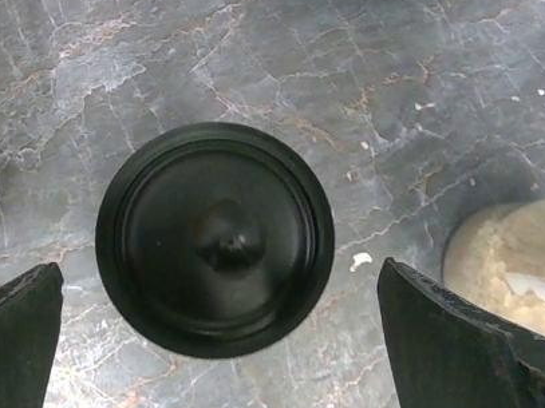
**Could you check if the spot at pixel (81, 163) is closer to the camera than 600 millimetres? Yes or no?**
Yes.

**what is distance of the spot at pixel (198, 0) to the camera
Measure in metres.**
The spot at pixel (198, 0) sits about 0.260 metres away.

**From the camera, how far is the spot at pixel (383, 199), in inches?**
It's roughly 10.5 inches from the lens.

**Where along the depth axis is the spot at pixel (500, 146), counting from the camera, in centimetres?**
27.7 centimetres.

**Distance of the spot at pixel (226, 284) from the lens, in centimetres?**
Somewhere near 14.5 centimetres.

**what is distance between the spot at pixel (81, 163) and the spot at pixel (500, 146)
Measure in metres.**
Looks like 0.192 metres.

